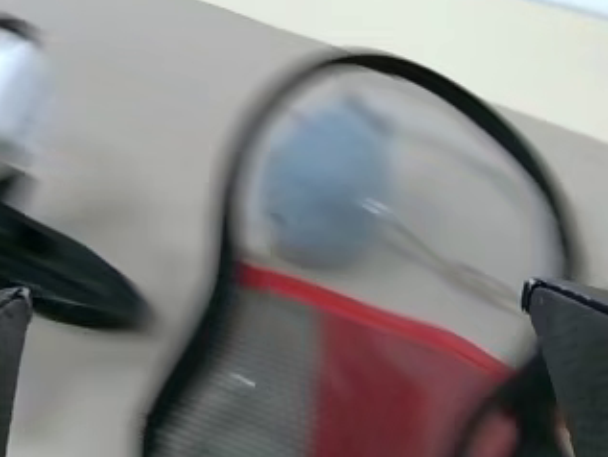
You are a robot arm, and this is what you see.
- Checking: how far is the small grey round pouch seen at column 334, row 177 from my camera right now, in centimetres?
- 37.9 cm.
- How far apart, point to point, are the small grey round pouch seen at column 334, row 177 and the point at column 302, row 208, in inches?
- 0.9 in.
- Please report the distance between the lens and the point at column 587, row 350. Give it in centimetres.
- 9.6 cm.
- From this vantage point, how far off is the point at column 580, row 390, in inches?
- 3.9 in.
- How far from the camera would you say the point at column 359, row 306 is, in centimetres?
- 37.1 cm.
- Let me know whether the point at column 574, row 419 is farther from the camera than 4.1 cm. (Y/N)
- Y.
